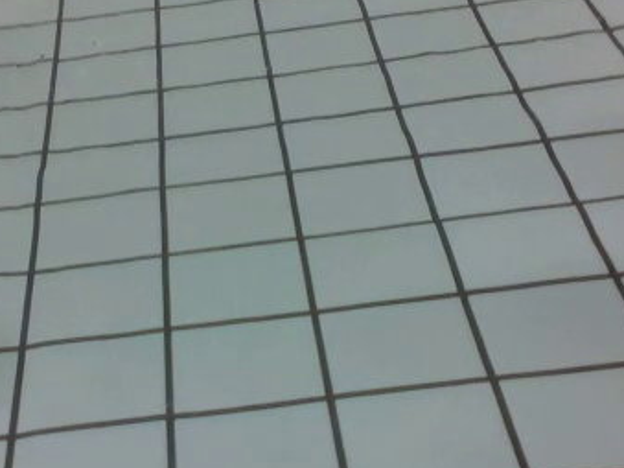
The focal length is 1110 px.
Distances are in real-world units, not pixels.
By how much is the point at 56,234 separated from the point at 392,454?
159 mm

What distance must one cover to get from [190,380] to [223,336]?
0.87 inches

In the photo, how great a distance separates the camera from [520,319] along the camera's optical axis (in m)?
0.360

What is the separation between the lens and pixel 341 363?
346mm

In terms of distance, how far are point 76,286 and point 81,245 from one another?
23 millimetres

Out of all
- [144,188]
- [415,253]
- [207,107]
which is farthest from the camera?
[207,107]

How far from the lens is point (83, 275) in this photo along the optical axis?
385 mm

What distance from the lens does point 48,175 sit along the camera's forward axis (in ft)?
1.424

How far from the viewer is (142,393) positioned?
338 mm

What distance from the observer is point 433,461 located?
31.4cm

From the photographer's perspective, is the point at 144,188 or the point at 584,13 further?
the point at 584,13

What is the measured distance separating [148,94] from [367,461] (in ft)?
0.736

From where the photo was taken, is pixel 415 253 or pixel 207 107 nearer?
pixel 415 253

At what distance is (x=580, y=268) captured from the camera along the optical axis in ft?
1.242

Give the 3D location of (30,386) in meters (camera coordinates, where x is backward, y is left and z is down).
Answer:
(-0.342, 0.088, 0.048)

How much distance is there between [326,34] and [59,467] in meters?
0.267

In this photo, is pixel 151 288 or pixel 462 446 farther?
pixel 151 288

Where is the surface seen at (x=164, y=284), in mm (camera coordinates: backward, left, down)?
(-379, 51, 17)

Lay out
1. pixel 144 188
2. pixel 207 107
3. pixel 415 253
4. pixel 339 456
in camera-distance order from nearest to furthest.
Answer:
pixel 339 456 → pixel 415 253 → pixel 144 188 → pixel 207 107

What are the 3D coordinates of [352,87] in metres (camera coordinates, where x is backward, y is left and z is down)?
(-0.477, -0.017, -0.062)

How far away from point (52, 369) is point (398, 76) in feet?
0.691

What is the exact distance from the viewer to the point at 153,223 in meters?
0.407

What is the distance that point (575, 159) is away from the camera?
428 millimetres
